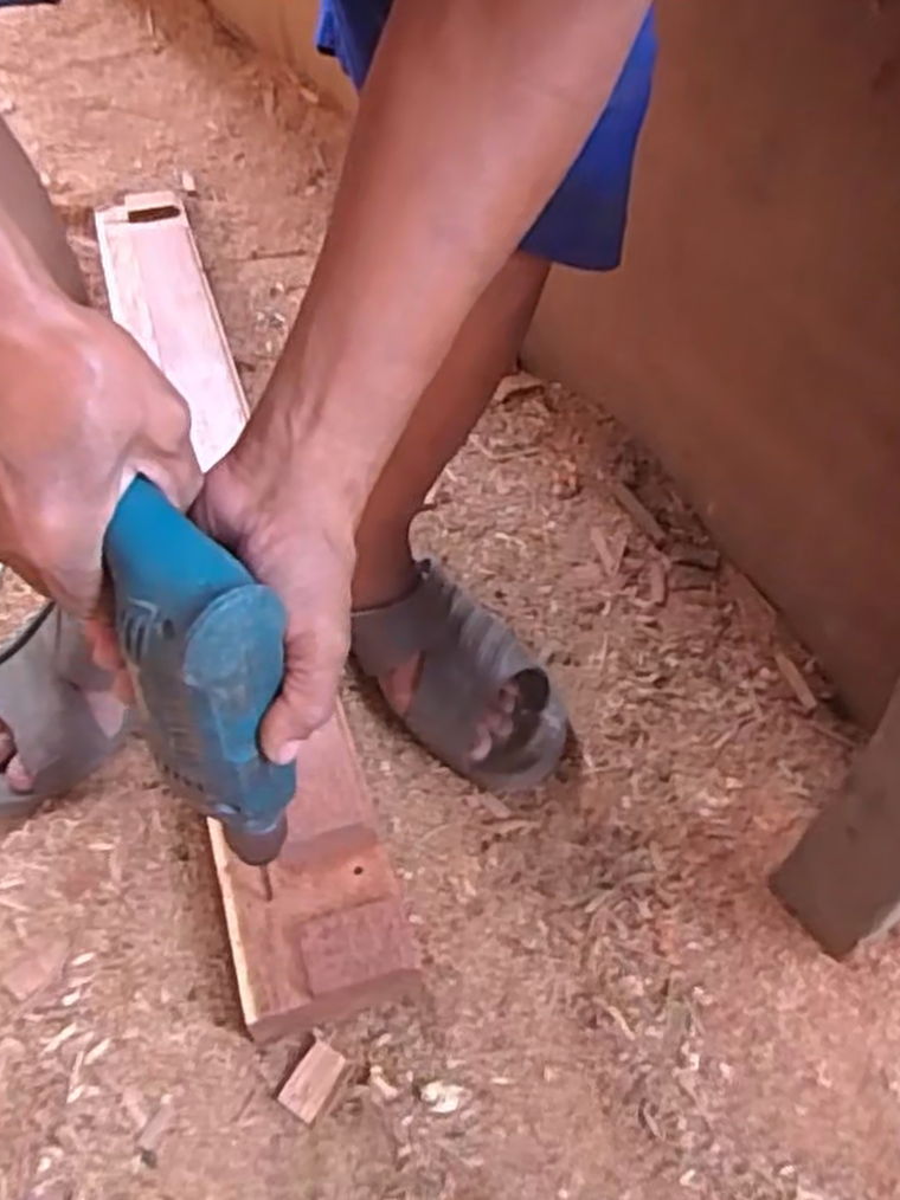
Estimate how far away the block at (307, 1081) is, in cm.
54.4
